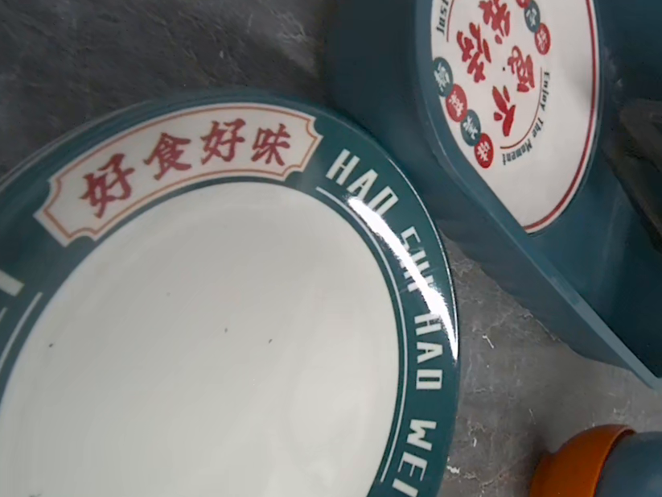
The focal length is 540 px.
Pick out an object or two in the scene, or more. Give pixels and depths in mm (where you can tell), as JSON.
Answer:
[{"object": "dark teal plastic bin", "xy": [384, 22]}, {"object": "teal-rimmed plate", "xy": [175, 383], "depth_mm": 184}]

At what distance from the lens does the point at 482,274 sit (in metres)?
0.317

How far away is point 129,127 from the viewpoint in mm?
150

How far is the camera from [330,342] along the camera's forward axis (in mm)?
224

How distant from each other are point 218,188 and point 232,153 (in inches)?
0.46

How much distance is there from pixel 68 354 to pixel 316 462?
106mm

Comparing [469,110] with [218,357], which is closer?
[218,357]

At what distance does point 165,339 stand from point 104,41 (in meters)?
0.088

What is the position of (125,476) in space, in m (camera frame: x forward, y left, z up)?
(0.175, 0.059, -0.063)

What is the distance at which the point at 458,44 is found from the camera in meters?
0.273

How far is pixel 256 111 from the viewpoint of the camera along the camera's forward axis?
175mm

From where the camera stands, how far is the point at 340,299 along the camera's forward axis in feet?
0.735

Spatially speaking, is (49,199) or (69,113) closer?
(49,199)

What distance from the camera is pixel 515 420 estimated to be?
13.93 inches

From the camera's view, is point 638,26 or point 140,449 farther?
point 638,26

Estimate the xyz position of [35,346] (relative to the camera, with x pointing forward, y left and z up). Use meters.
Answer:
(0.154, 0.073, -0.023)

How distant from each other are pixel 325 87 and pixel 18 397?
15.0 cm

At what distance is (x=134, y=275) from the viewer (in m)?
0.171
